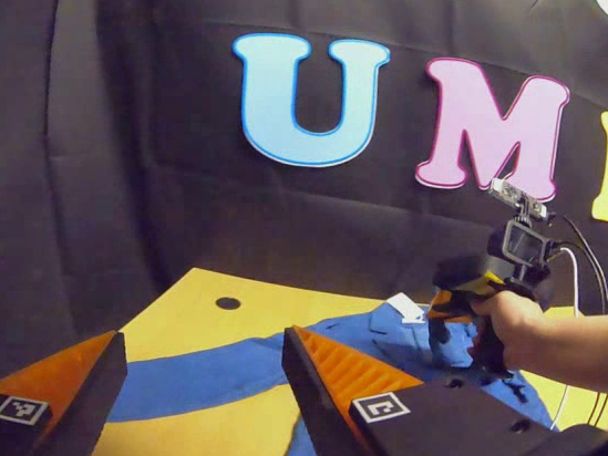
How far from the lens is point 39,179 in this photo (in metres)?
0.609

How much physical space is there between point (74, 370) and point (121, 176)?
2.595ft

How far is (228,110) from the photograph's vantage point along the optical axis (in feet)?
2.339

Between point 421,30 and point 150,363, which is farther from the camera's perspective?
point 421,30

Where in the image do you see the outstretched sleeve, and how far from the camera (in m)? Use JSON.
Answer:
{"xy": [202, 370], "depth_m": 0.469}

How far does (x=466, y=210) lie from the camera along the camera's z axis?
2.573 feet

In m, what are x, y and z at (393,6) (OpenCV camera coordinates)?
(0.238, -0.518, 0.613)

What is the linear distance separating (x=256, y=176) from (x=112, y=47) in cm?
50.3

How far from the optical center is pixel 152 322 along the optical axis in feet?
1.843

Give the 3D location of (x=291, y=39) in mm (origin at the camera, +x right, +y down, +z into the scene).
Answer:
(-1, -442, 647)

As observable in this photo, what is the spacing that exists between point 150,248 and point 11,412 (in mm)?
878

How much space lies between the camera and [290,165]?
0.760 meters

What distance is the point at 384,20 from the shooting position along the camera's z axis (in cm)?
62.8

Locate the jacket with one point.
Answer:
[457,358]

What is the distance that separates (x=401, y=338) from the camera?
0.664m

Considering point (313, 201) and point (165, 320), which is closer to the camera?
point (165, 320)

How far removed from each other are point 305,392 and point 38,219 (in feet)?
2.552

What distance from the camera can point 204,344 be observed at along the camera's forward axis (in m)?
0.538

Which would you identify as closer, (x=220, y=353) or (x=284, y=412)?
(x=284, y=412)
